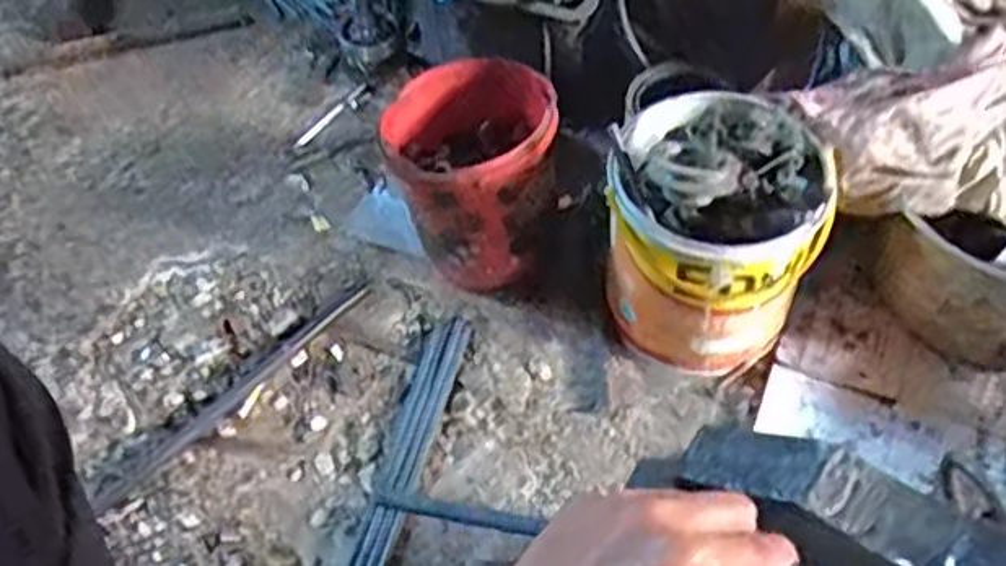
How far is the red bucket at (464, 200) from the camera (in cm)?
89.3
